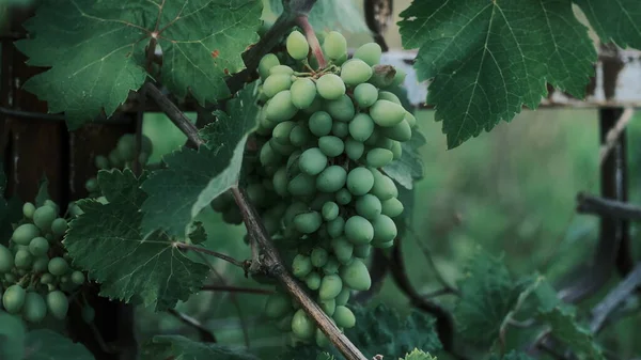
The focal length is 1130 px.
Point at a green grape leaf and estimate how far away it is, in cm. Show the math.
Position in the image: (200, 169)
Edges: (145, 234), (255, 87)
Size in the image = sqrt((255 - 145)^2 + (234 - 87)^2) = 184 px
Actual size ≈ 11.2 cm
Distance = focal length * actual size / size in the image = 1130 * 11.2 / 184 = 68.8 cm
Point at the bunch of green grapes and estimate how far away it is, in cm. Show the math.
Position in the image: (326, 172)
Edges: (315, 341), (334, 33)
Size in the image = sqrt((334 - 315)^2 + (341 - 33)^2) = 309 px
Actual size ≈ 19.8 cm
Distance = focal length * actual size / size in the image = 1130 * 19.8 / 309 = 72.4 cm
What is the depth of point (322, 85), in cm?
70.1
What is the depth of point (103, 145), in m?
0.916
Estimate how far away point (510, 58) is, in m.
0.786
